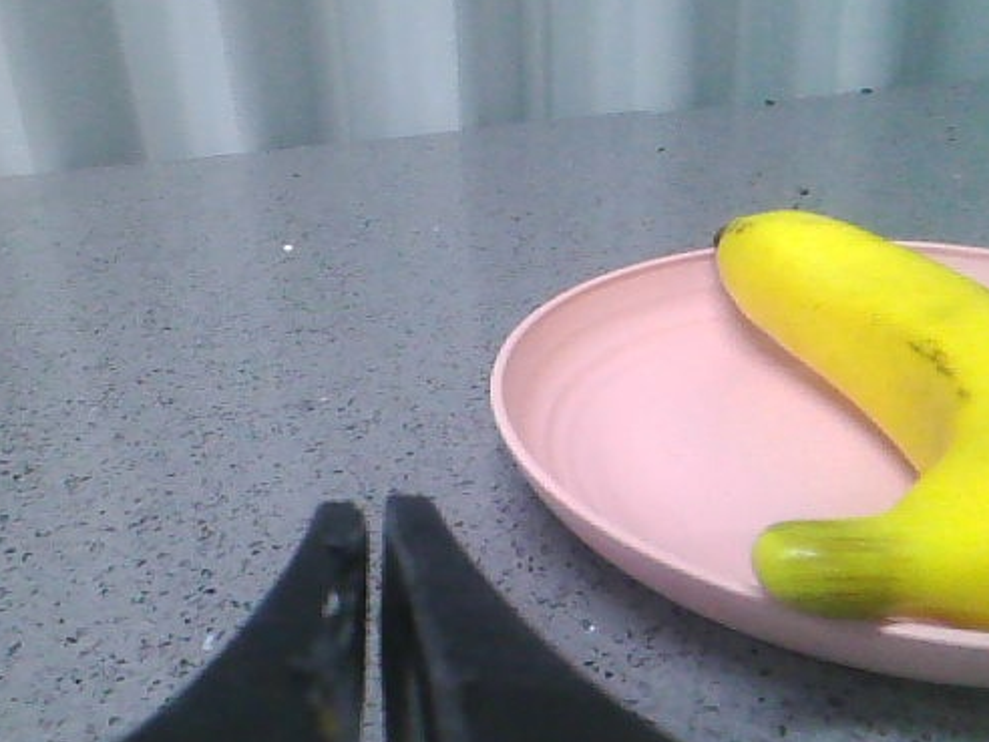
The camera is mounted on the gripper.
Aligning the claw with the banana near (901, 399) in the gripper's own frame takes 13 cm to the right and 3 cm down.
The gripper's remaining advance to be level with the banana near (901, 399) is 13 cm.
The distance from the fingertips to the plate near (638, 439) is 19 cm.
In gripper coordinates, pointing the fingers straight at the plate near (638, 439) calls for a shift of 8 cm to the right and 6 cm down.
